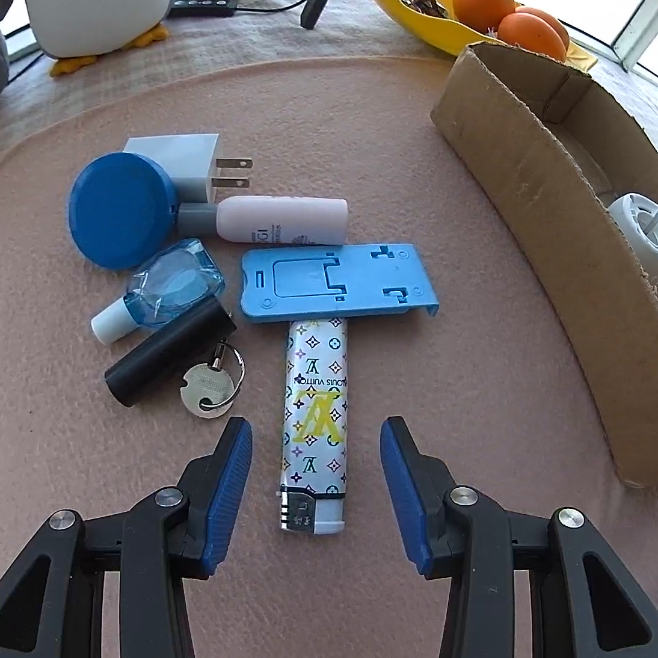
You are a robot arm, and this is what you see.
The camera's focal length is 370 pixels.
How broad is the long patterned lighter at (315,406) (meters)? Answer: About 0.022 meters.
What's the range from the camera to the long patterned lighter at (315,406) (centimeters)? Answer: About 12.7 centimeters.
